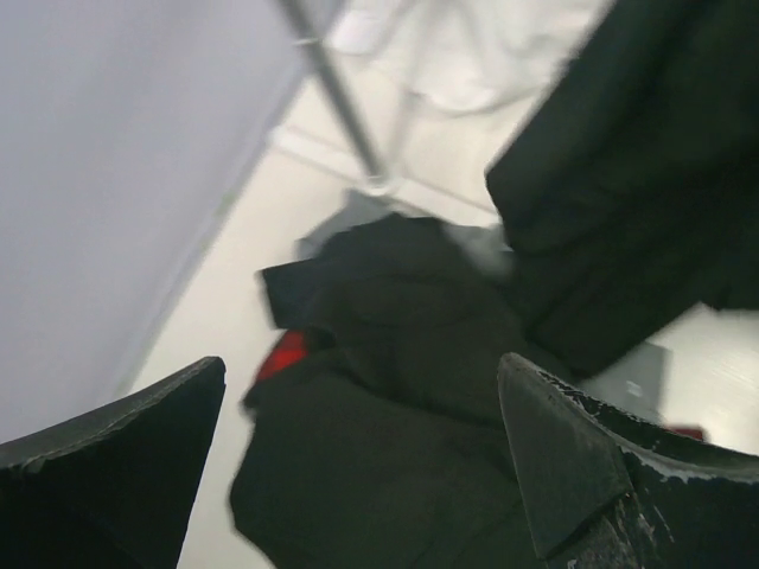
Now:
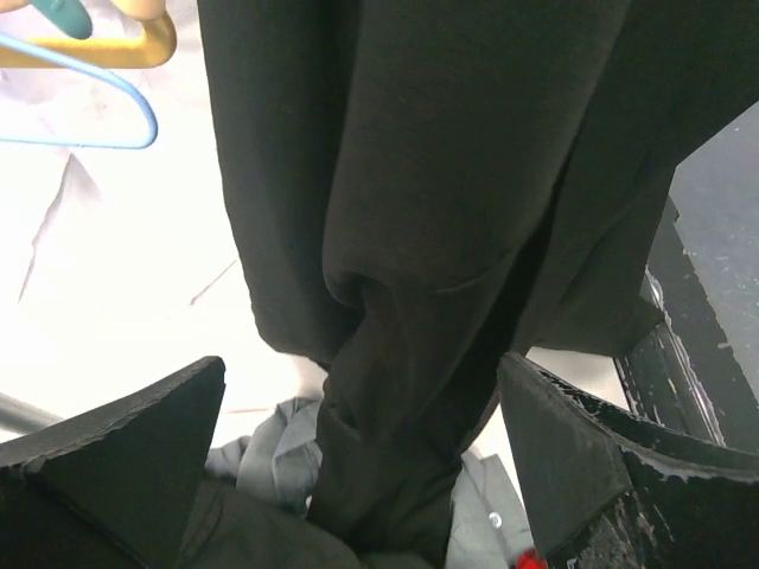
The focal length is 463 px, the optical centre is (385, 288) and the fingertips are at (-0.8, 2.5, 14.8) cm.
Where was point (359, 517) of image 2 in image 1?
[538, 313]
